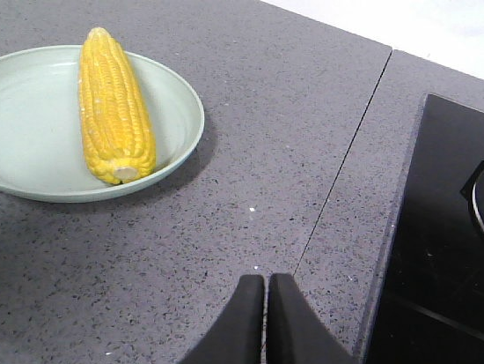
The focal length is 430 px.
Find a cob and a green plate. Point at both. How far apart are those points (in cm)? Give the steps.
Cob: at (119, 138), depth ≈ 31.8 cm
Green plate: at (34, 143), depth ≈ 34.9 cm
Offset in the image plane ≈ 7.8 cm
Depth offset = 34.9 - 31.8 = 3.1 cm
Distance = √(offset in the image plane² + depth offset²) = √(7.8² + 3.1²) = 8.4 cm
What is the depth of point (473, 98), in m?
0.553
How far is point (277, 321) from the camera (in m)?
0.093
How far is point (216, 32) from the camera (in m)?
0.555
